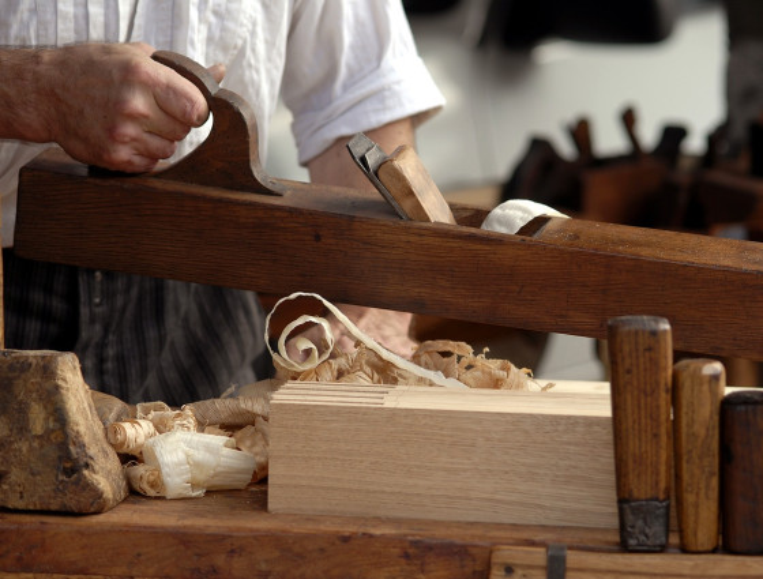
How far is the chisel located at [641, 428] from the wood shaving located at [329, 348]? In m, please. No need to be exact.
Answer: Approximately 0.3 metres.
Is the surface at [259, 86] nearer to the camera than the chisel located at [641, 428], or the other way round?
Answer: That would be the chisel located at [641, 428].
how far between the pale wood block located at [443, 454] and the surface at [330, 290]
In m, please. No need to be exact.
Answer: approx 0.2 metres
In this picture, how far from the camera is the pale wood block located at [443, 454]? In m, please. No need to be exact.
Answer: Depth: 1.2 metres.
